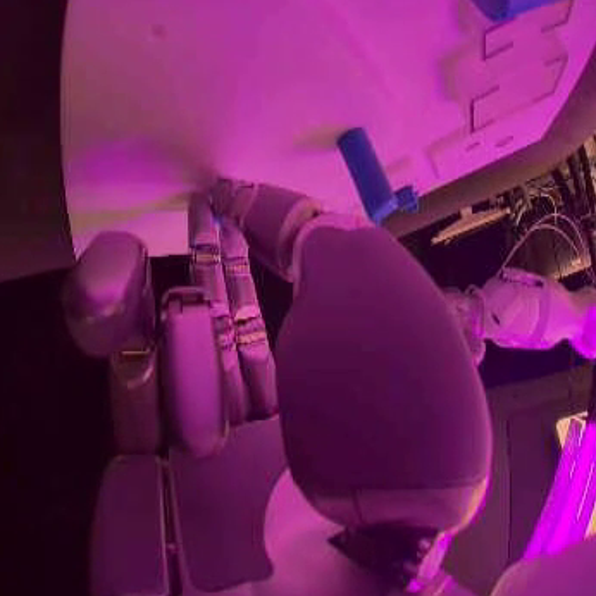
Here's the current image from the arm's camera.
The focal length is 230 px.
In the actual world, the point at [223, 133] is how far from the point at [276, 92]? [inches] 1.2in
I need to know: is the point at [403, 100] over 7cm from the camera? Yes
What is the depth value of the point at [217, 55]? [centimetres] 5.9cm
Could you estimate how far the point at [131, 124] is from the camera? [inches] 2.6in
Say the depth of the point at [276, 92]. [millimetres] 83mm
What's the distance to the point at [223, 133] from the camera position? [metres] 0.095m
